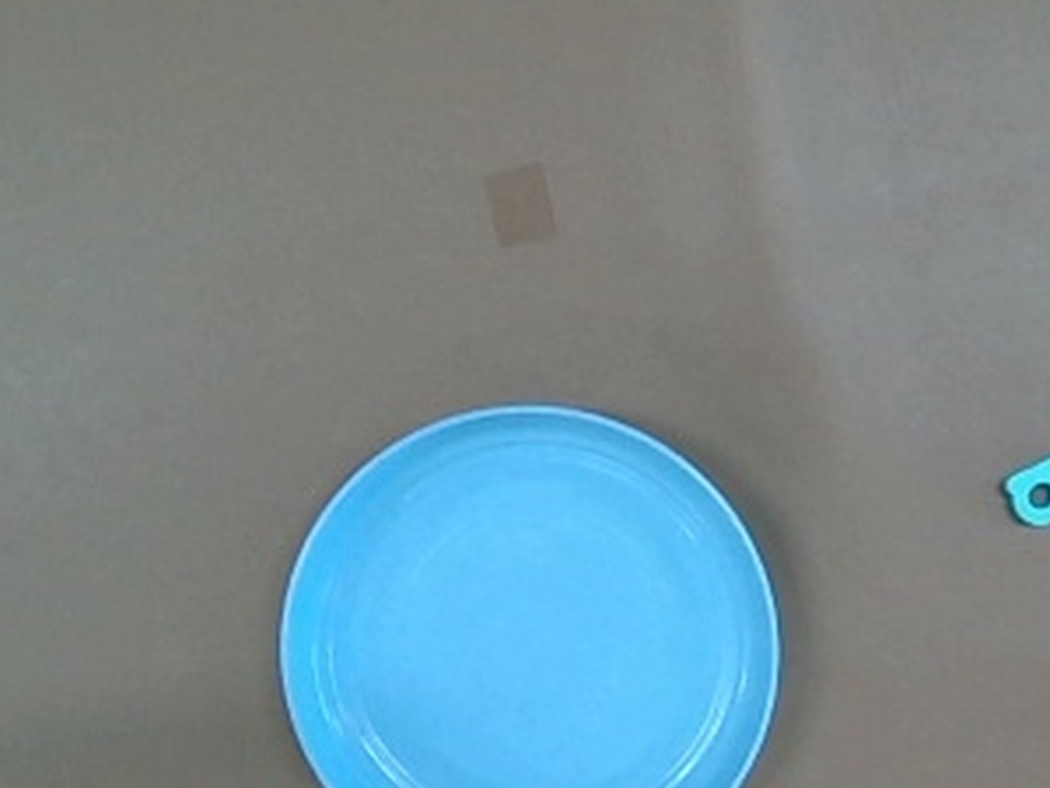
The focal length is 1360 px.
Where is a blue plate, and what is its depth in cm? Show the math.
Location: (530, 604)
Edges: (281, 651), (778, 651)
Apparent size = 778 − 281 = 497 px
Actual size ≈ 19.8 cm
Depth = focal length × actual size / apparent size = 1360 × 19.8 / 497 = 54.2 cm
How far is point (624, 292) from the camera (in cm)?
54.8
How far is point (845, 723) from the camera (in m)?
0.57
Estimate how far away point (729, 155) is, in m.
0.54
